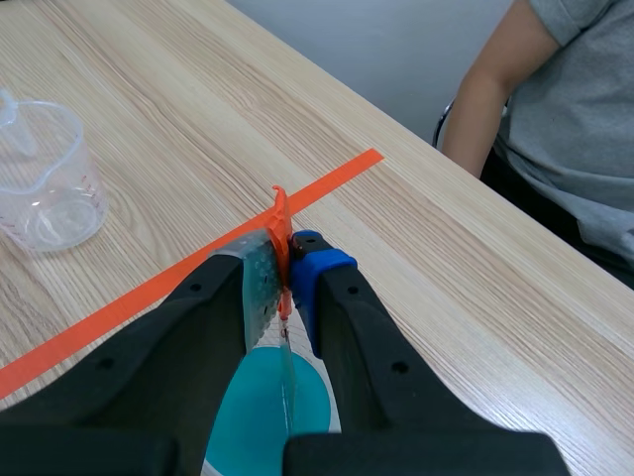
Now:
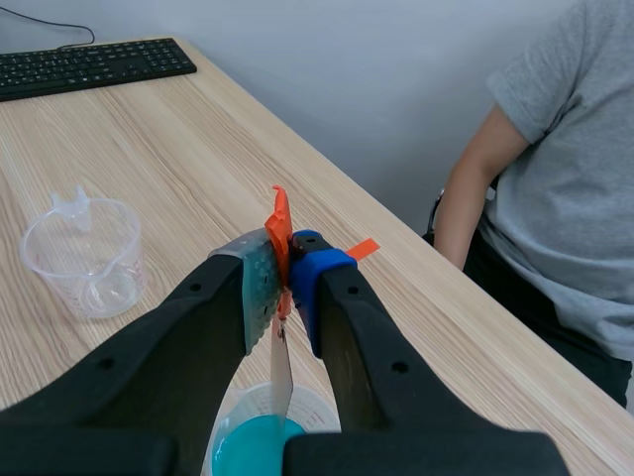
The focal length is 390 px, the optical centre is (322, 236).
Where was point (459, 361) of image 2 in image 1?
[483, 277]
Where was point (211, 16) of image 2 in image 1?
out of view
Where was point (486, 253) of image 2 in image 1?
[501, 169]
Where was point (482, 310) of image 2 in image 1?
[506, 221]
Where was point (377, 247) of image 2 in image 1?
[381, 158]
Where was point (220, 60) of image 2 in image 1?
out of view
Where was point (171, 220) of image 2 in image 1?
[136, 139]
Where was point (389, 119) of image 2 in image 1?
[385, 30]
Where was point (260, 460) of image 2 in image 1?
[255, 399]
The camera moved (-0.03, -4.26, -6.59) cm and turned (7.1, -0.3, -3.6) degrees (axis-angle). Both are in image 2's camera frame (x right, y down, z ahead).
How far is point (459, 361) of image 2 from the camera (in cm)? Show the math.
Match in image 1: (483, 277)
Lens distortion: small
Corrected for the turn = (483, 277) rotated by (-7.1, 0.3, 3.6) degrees = (485, 337)
Shift in x = 485 − 459 = 26 px
Pixels from centre = 485 − 322 = 163 px
Depth = (focal length × move right − pixels from centre × move ahead) ÷ shift = (390 × (-0.03) − 163 × (-6.59)) ÷ 26 = (-11.7 − (-1074.17)) ÷ 26 = 1062.47 ÷ 26 = 40.9 cm
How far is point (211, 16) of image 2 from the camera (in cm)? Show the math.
Match in image 1: out of view, so can't triangulate
Depth ≈ 78.2 cm
